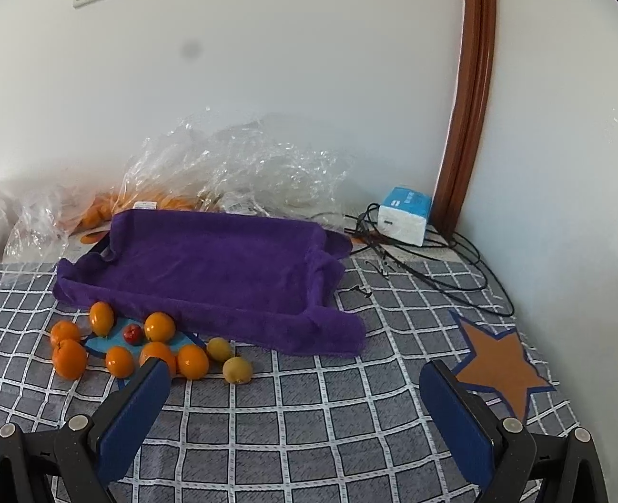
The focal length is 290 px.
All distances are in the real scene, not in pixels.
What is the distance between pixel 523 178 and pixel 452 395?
521mm

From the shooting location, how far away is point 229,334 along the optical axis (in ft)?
0.95

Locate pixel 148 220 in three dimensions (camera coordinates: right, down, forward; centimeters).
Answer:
(-26.9, -5.7, 44.2)

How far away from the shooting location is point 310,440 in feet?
0.69

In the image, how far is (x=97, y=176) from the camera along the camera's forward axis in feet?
1.66

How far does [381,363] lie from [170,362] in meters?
0.21

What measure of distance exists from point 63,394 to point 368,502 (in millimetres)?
301

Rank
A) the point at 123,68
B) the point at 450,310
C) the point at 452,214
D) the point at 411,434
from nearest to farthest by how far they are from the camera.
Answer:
the point at 411,434, the point at 450,310, the point at 123,68, the point at 452,214

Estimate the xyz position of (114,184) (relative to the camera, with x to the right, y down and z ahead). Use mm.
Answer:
(-419, -156, 526)

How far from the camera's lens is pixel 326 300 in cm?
33.5

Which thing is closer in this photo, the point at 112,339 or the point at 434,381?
the point at 434,381

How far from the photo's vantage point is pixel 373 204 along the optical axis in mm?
604

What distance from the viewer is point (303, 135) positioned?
1.819ft

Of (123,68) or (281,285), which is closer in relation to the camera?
(281,285)

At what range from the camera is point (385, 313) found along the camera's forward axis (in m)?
0.35

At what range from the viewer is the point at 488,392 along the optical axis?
252mm

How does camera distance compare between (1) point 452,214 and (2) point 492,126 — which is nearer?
(2) point 492,126

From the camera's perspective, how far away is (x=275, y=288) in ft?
1.20

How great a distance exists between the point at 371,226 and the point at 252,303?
12.07 inches

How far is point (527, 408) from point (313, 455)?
25.2 centimetres

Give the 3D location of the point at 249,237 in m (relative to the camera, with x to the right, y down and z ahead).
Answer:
(-0.092, -0.022, 0.452)

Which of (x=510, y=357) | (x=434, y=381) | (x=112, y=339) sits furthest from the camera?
(x=510, y=357)

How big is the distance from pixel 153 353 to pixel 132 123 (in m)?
0.48
